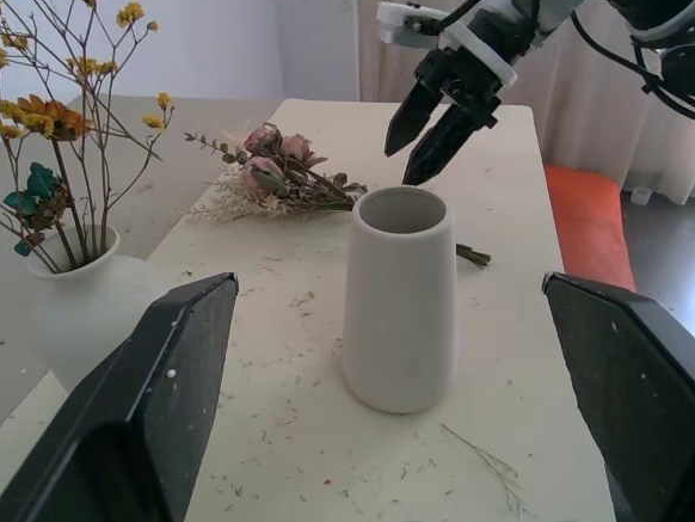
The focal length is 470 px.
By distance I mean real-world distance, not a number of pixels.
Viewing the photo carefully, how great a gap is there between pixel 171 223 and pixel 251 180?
0.357ft

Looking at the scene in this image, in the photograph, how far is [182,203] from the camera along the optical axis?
0.545 m

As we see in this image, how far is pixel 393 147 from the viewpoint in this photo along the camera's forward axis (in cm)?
44.3

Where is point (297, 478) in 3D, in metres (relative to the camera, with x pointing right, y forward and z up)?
(-0.030, 0.282, -0.131)

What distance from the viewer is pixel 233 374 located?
1.137 feet

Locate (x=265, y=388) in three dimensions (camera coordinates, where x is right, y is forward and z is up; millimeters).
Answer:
(-58, 335, -91)

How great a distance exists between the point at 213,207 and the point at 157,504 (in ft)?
1.622

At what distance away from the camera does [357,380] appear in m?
0.308

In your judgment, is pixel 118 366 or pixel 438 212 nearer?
pixel 118 366

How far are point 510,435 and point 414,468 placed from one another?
0.214ft

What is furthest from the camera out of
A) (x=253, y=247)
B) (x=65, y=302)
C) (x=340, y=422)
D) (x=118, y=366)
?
(x=253, y=247)

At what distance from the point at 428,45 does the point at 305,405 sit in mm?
300

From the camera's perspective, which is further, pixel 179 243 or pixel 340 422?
pixel 179 243

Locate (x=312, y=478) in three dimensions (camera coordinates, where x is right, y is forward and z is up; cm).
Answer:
(-2.1, 28.1, -13.1)

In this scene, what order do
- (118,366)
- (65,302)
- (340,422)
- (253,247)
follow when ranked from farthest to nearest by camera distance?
(253,247), (340,422), (65,302), (118,366)

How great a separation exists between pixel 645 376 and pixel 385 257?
0.596 feet

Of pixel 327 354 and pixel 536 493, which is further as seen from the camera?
pixel 327 354

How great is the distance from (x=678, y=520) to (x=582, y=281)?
0.143 ft

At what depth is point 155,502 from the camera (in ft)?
0.213

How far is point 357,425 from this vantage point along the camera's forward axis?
0.308 m

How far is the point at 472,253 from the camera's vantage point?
430mm

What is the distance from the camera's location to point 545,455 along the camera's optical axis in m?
0.284

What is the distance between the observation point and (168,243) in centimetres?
48.4
